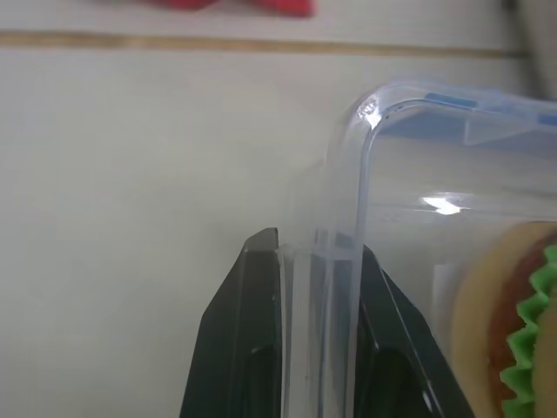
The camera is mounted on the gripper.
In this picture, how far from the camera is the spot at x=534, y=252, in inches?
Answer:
Around 4.5 inches.
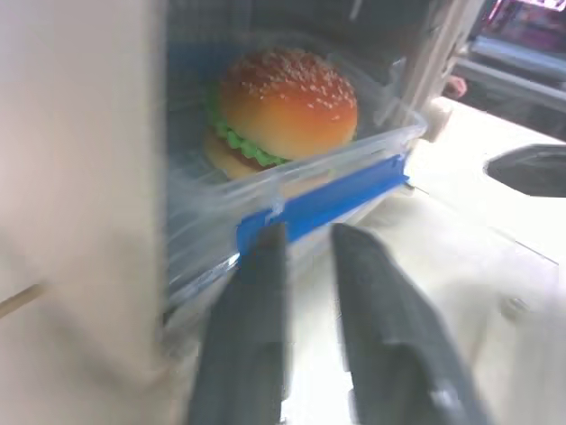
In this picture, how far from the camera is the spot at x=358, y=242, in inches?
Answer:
Around 3.2 inches.
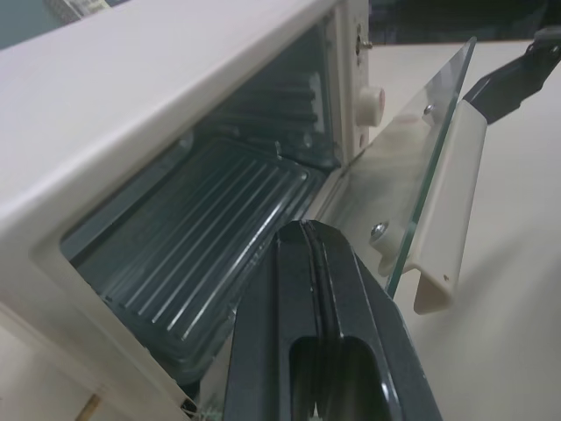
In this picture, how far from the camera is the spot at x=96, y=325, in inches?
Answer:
Around 4.7 inches.
